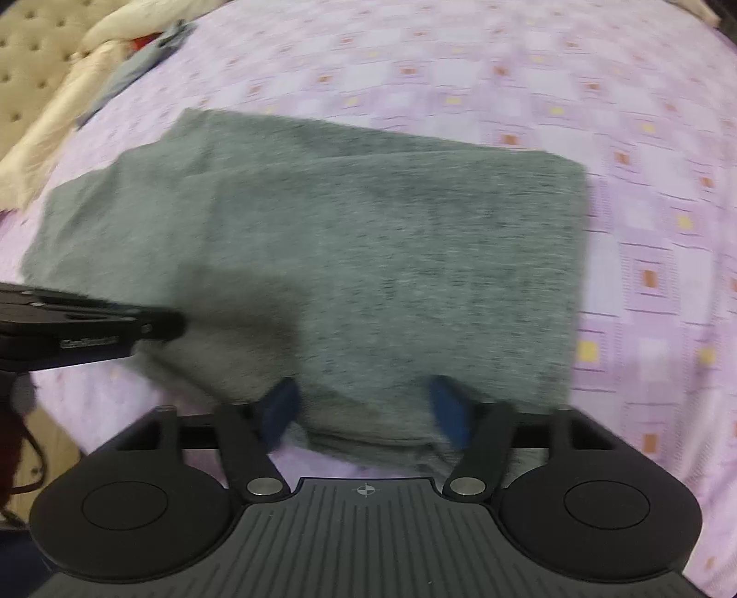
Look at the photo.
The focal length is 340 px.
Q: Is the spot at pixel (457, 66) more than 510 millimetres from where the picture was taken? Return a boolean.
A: False
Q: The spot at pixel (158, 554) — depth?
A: 38 millimetres.
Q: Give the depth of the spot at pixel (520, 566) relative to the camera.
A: 40 millimetres.
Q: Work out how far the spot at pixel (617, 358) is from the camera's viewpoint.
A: 149 millimetres.
